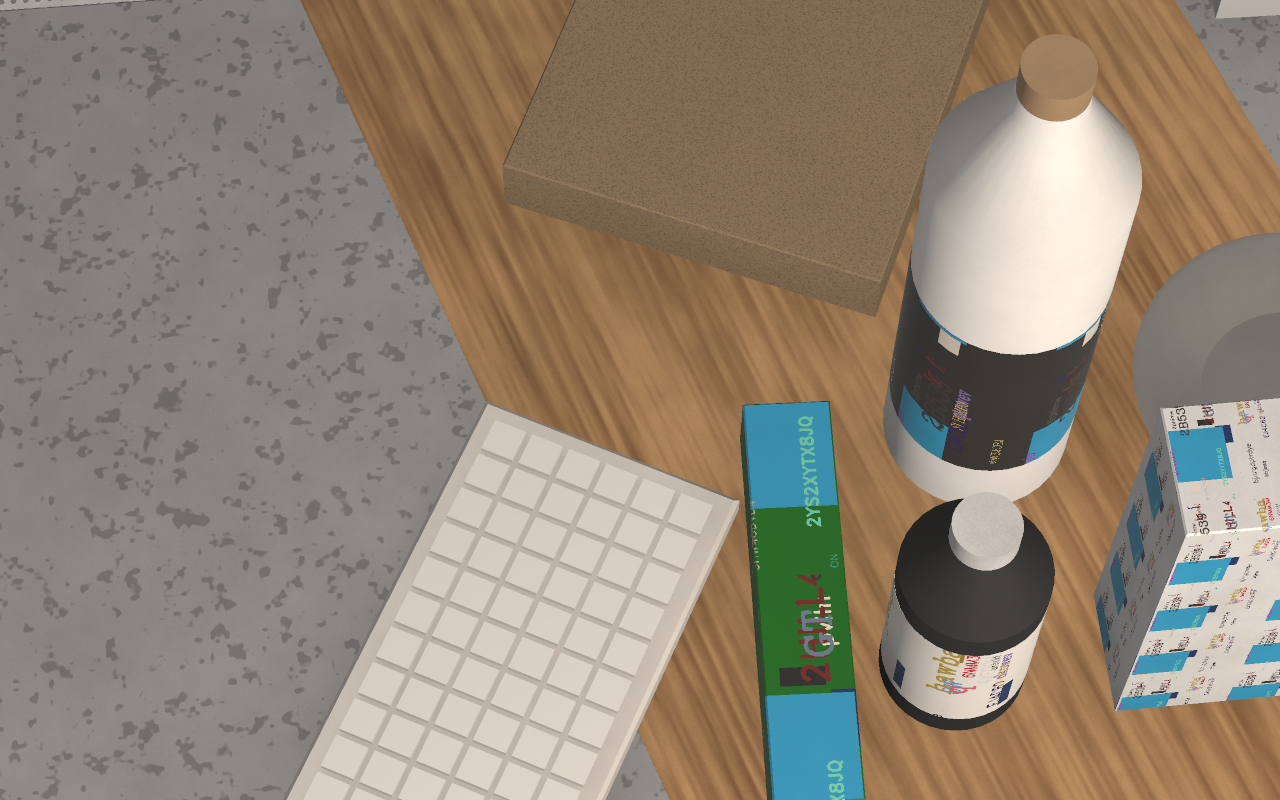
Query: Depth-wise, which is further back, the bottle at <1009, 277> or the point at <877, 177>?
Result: The point at <877, 177> is further.
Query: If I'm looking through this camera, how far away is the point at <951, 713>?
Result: Somewhere near 1.37 metres.
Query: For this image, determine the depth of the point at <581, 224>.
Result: Looks like 1.50 metres.
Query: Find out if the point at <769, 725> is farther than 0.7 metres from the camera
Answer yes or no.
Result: yes
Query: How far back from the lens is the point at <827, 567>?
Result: Roughly 1.38 metres.
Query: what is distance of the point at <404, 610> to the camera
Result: Somewhere near 1.39 metres.
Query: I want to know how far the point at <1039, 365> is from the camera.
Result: 1.31 metres, roughly.
